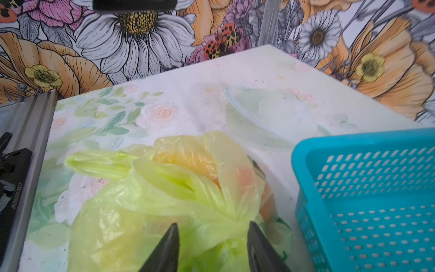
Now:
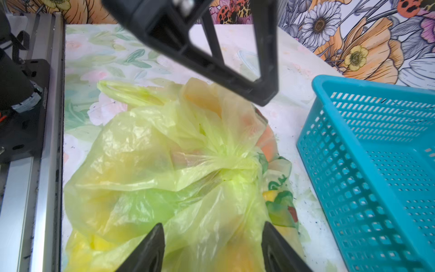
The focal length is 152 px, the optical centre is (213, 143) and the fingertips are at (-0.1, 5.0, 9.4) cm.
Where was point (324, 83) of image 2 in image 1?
[310, 154]
